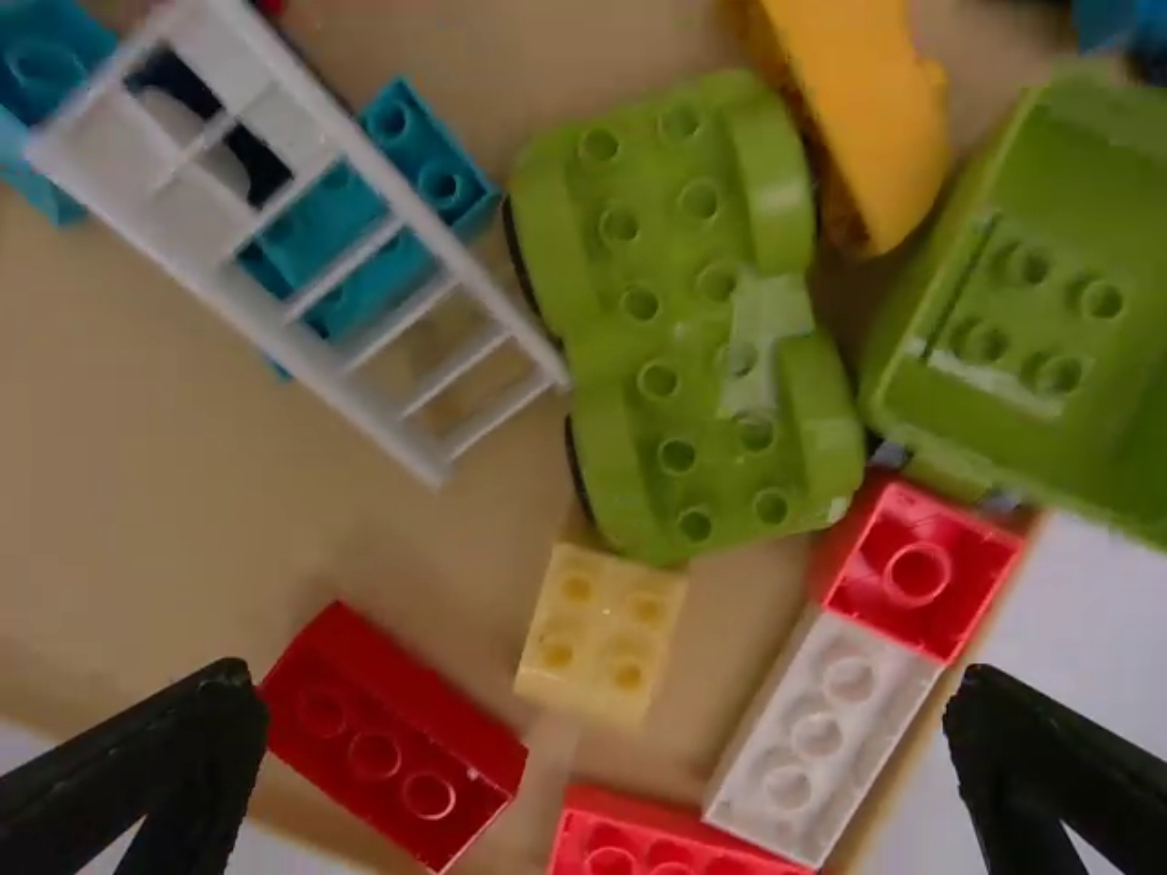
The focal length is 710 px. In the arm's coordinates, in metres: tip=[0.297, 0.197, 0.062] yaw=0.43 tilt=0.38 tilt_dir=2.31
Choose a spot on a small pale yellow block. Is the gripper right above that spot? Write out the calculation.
Small pale yellow block: pixel (602, 631)
Where the gripper would land: (638, 565)
Offset right in the image ≈ -0.008 m
Offset up in the image ≈ -0.016 m
Image right, in the arm's axes = (cos(yaw), sin(yaw)) = (cos(0.43), sin(0.43)) = (0.909, 0.417)
Image up, in the arm's axes = (-sin(yaw), cos(yaw)) = (-0.417, 0.909)
Move = offset right × image right + offset up × image up = -0.008 × (0.909, 0.417) + (-0.016) × (-0.417, 0.909) = (-0.001, -0.018) m
Target = tip + move = (0.297, 0.197) + (-0.001, -0.018) = (0.296, 0.179) m
Length of the move = √((-0.001)² + (-0.018)²) = 0.018 m
Lined up (within 0.02 m)? 0.018 < 0.02, so yes
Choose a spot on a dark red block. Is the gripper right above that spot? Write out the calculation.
Dark red block: pixel (392, 739)
Where the gripper would land: (638, 565)
Offset right in the image ≈ -0.060 m
Offset up in the image ≈ -0.044 m
Image right, in the arm's axes = (cos(yaw), sin(yaw)) = (cos(0.43), sin(0.43)) = (0.909, 0.417)
Image up, in the arm's axes = (-sin(yaw), cos(yaw)) = (-0.417, 0.909)
Move = offset right × image right + offset up × image up = -0.060 × (0.909, 0.417) + (-0.044) × (-0.417, 0.909) = (-0.036, -0.065) m
Target = tip + move = (0.297, 0.197) + (-0.036, -0.065) = (0.261, 0.132) m
Length of the move = √((-0.036)² + (-0.065)²) = 0.074 m
Lined up (within 0.02 m)? 0.074 ≥ 0.02, so no
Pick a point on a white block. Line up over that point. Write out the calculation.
White block: pixel (797, 739)
Where the gripper would land: (638, 565)
Offset right in the image ≈ 0.038 m
Offset up in the image ≈ -0.046 m
Image right, in the arm's axes = (cos(yaw), sin(yaw)) = (cos(0.43), sin(0.43)) = (0.909, 0.417)
Image up, in the arm's axes = (-sin(yaw), cos(yaw)) = (-0.417, 0.909)
Move = offset right × image right + offset up × image up = 0.038 × (0.909, 0.417) + (-0.046) × (-0.417, 0.909) = (0.054, -0.026) m
Target = tip + move = (0.297, 0.197) + (0.054, -0.026) = (0.351, 0.171) m
Length of the move = √(0.054² + (-0.026)²) = 0.060 m
Lined up before the move (within 0.02 m)? 0.060 ≥ 0.02, so no
